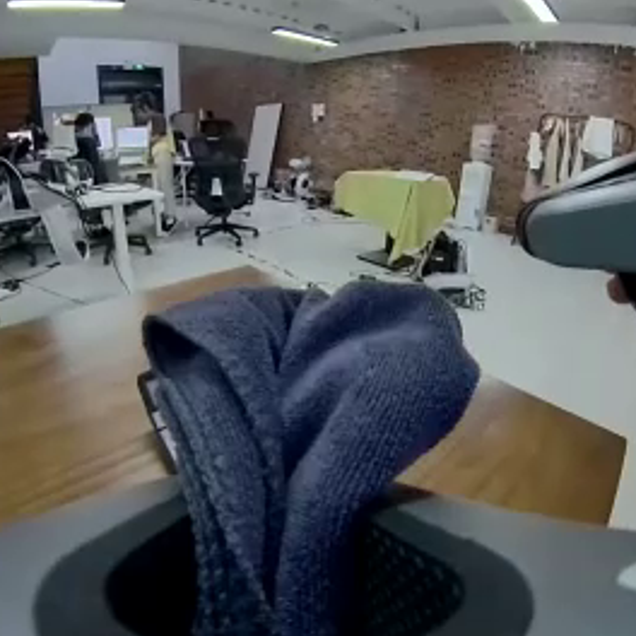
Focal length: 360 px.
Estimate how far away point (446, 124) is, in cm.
435.7
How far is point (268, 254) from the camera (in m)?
3.16
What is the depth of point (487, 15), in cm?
358.6
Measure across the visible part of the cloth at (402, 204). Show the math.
Physical span ≈ 66.8 cm
Edge pixels: (367, 172), (433, 232)
Span in the image = √((433 − 367)² + (232 − 172)²) = 89 px
